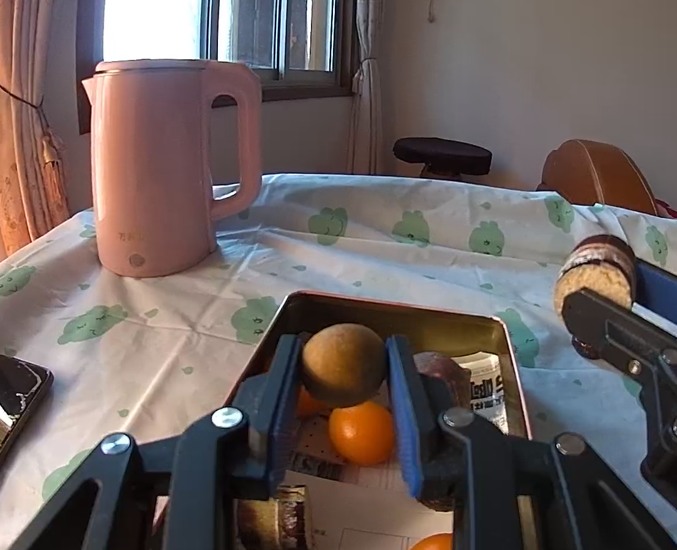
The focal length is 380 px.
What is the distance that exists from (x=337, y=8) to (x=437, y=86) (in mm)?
858

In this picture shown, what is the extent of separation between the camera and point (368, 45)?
2009 millimetres

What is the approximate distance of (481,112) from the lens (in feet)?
7.247

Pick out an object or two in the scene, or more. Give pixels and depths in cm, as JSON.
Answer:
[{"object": "shallow pink metal tin", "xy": [512, 366], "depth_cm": 19.5}]

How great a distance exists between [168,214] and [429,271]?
267mm

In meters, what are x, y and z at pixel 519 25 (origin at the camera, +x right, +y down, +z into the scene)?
(1.182, -1.607, 1.824)

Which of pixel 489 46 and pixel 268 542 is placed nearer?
pixel 268 542

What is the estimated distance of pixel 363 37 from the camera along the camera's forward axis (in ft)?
6.468

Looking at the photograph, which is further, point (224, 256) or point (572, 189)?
point (572, 189)

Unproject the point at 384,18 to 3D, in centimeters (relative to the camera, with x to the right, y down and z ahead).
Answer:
(29.7, -168.1, 202.6)

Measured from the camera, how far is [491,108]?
2166 millimetres

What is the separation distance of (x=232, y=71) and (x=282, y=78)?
158.7cm

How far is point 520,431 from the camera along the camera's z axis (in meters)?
0.164

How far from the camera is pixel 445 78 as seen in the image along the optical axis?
86.55 inches

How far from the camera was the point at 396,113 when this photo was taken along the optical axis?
7.970ft

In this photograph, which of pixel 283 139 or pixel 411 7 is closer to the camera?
pixel 283 139

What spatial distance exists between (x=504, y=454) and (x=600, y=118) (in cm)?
267.4

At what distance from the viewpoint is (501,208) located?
0.433 m
